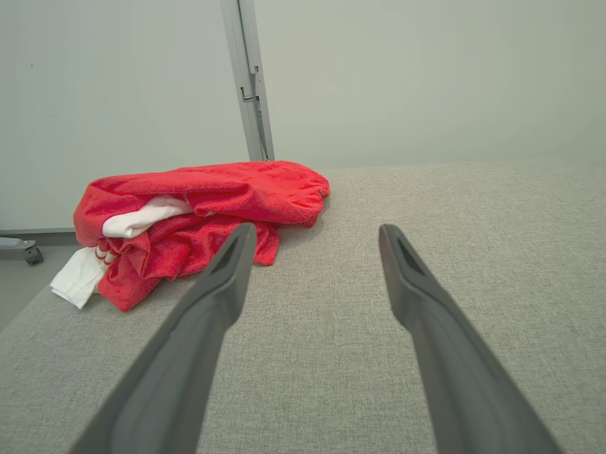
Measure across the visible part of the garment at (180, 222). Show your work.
Physical size ≈ 24.3 cm
Endpoints: (100, 249), (323, 177)
Size in the image = √((323 - 100)² + (249 - 177)²) = 234 px
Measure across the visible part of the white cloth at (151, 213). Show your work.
Physical size ≈ 6.7 cm
Endpoints: (103, 235), (183, 200)
Size in the image = √((183 - 103)² + (235 - 200)²) = 87 px
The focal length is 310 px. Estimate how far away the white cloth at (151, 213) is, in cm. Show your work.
Depth = focal length · physical size / size in the image = 310 · 6.7 / 87 = 23.9 cm
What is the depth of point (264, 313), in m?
0.245
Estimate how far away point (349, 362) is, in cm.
20.8
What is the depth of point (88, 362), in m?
0.231
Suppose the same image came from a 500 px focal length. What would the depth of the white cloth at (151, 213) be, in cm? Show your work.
Depth = focal length · physical size / size in the image = 500 · 6.7 / 87 = 38.5 cm
